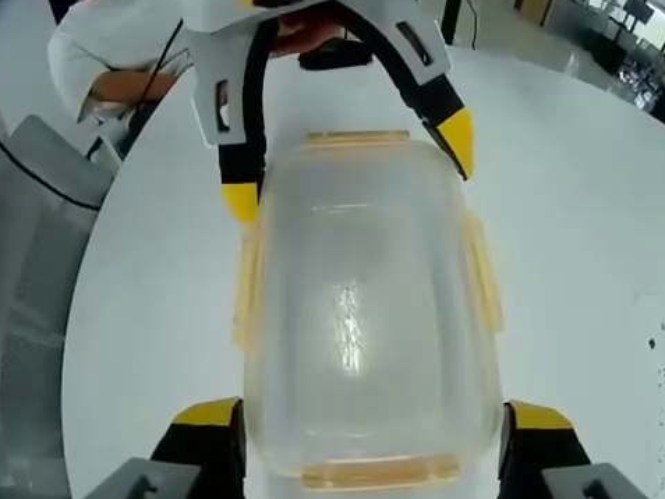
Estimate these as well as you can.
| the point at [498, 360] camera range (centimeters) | 16.2 |
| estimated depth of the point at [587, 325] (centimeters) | 16.2 |
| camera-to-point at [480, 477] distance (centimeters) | 12.7 |
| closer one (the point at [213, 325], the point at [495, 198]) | point at [213, 325] |
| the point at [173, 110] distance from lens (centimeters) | 34.0 |
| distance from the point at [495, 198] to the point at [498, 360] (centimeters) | 13.9 |
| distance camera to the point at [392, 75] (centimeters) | 12.7 |
